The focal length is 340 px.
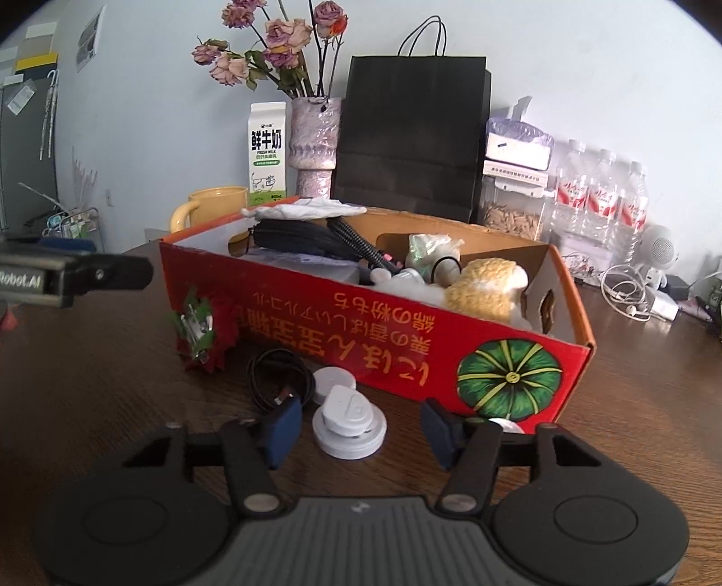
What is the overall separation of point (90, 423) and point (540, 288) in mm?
398

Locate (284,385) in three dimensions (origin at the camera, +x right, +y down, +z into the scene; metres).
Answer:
(-0.047, 0.036, 0.198)

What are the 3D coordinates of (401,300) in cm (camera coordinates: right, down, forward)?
(2.1, -1.3, 17.6)

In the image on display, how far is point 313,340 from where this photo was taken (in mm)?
218

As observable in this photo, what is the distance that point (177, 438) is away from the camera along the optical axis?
0.247 feet

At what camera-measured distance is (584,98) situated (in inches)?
15.68

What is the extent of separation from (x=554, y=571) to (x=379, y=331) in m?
0.162

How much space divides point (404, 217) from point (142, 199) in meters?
1.233

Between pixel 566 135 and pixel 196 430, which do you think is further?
pixel 566 135

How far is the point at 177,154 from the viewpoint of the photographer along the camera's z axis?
0.897 metres

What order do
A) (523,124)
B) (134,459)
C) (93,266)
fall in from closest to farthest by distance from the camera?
(134,459) < (93,266) < (523,124)

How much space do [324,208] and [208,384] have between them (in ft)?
0.543

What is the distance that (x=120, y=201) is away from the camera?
3.827ft

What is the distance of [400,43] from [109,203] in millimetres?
1496

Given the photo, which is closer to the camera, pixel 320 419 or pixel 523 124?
pixel 320 419

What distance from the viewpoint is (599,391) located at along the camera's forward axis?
0.730ft

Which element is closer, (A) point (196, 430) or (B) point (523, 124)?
(A) point (196, 430)

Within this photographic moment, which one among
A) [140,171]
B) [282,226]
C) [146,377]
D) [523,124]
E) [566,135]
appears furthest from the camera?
[140,171]

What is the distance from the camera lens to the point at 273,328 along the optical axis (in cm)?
22.8

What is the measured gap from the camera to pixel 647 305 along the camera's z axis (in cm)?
36.6

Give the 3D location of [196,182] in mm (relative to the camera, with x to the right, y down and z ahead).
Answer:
(-527, -456, 906)

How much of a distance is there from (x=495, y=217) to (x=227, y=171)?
2.432ft

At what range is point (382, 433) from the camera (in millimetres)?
172
